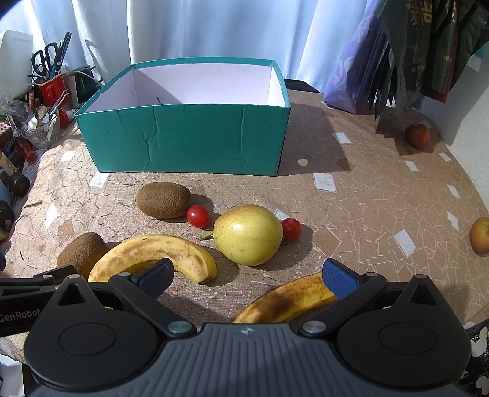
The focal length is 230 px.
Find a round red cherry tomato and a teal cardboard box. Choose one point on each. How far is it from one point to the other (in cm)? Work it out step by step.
Round red cherry tomato: at (197, 216), depth ≈ 24.9 cm
Teal cardboard box: at (185, 137), depth ≈ 26.6 cm
Offset across the image ≈ 9.9 cm
Depth offset = 26.6 − 24.9 = 1.7 cm
Total distance = √(offset across the image² + depth offset²) = √(9.9² + 1.7²) = 10.0 cm
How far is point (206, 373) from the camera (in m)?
0.040
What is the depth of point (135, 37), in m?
0.385
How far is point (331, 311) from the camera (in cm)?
6.3
